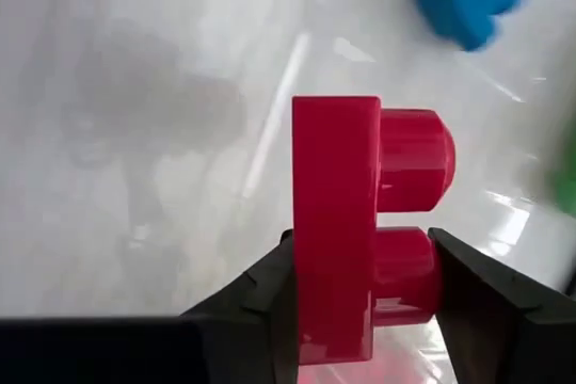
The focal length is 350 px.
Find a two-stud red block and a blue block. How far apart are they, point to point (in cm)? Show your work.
Two-stud red block: at (373, 154), depth ≈ 7.7 cm
Blue block: at (459, 17), depth ≈ 20.7 cm
Gap across the image ≈ 11.8 cm
Depth gap = 20.7 - 7.7 = 13.0 cm
Straight-line distance = √(gap across the image² + depth gap²) = √(11.8² + 13.0²) = 17.6 cm
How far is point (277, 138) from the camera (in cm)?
20.4
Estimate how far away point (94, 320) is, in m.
0.04
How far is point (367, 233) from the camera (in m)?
0.08
